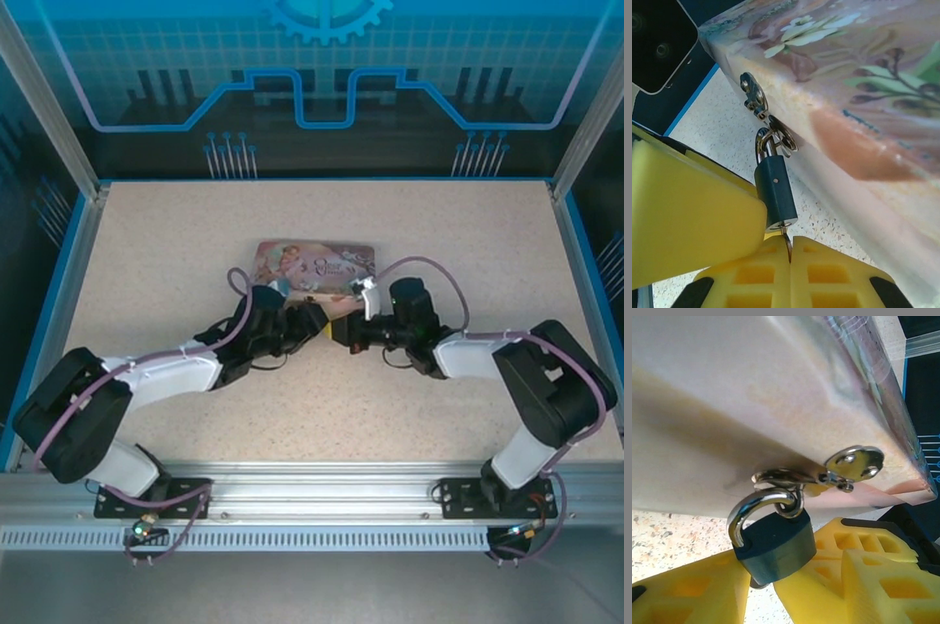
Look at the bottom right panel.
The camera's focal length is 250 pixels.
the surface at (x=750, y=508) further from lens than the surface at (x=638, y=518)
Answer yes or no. No.
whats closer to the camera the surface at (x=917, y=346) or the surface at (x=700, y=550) The surface at (x=700, y=550).
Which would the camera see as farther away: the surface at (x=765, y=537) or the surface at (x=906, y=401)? The surface at (x=906, y=401).
